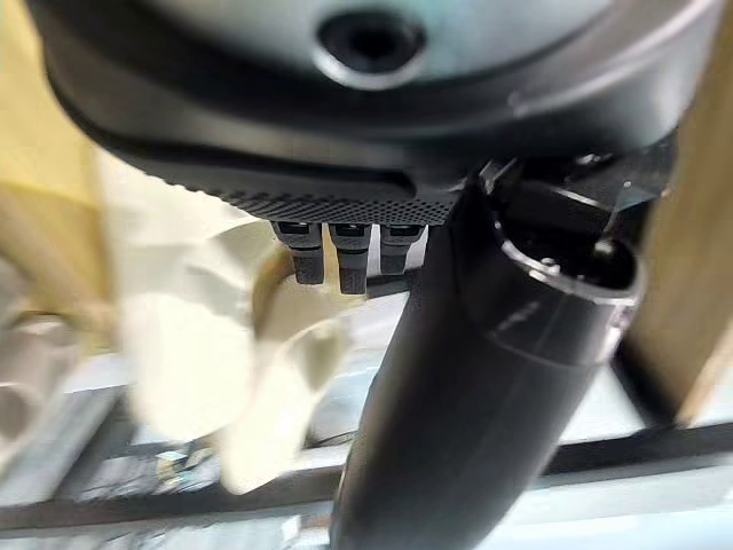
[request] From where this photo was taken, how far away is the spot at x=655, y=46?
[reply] 4.3 cm.
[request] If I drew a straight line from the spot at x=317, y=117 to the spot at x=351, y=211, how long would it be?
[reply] 2.7 cm.
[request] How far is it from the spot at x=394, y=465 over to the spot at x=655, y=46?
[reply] 7.5 cm.
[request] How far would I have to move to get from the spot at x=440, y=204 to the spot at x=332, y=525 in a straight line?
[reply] 8.5 cm.
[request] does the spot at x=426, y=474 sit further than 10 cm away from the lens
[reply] No.
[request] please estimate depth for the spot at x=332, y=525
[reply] 9.2 cm.
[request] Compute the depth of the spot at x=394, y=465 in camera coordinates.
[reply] 6.6 cm.
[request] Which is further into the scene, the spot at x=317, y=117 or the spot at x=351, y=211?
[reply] The spot at x=351, y=211.
